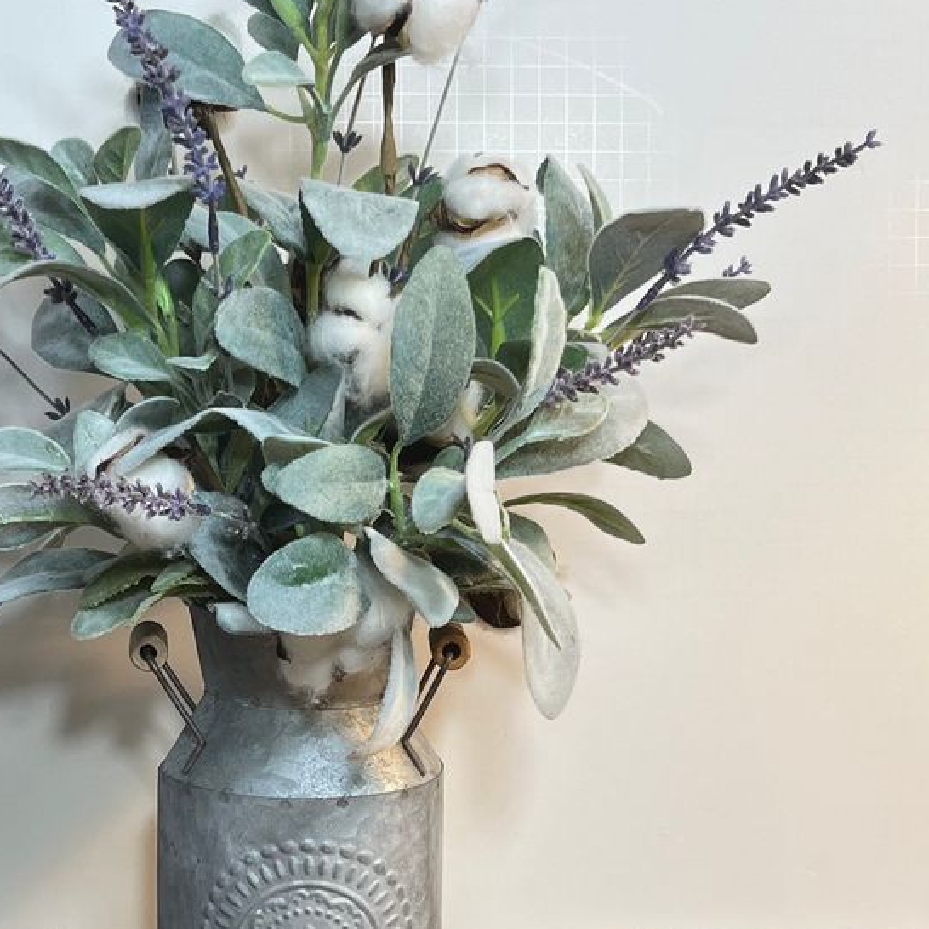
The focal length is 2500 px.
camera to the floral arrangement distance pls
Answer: Around 1.050 meters.
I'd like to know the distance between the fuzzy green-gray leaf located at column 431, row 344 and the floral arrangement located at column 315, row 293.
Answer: Around 0.099 meters.
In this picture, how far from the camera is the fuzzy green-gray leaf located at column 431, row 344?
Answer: Around 0.965 meters.
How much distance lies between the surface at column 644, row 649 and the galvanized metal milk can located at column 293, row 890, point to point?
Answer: Around 0.283 meters.
